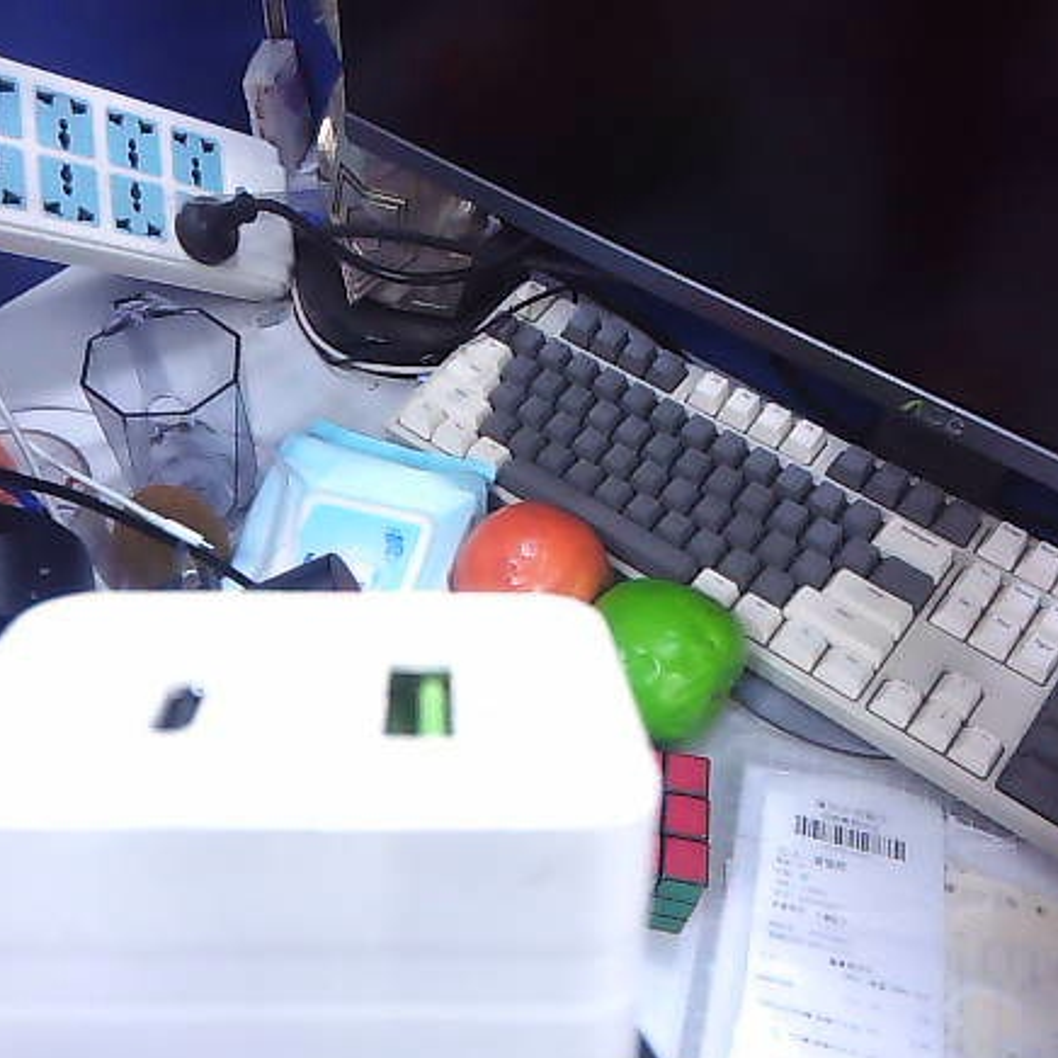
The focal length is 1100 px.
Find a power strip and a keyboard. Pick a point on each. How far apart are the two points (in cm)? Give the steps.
Power strip: pixel (76, 171), depth ≈ 61.9 cm
Keyboard: pixel (1020, 678), depth ≈ 51.8 cm
Offset in the image plane ≈ 54.7 cm
Depth offset = 61.9 - 51.8 = 10.1 cm
Total distance = √(offset in the image plane² + depth offset²) = √(54.7² + 10.1²) = 55.6 cm
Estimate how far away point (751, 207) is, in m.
0.417
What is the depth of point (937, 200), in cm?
36.7
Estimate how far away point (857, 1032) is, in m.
0.454
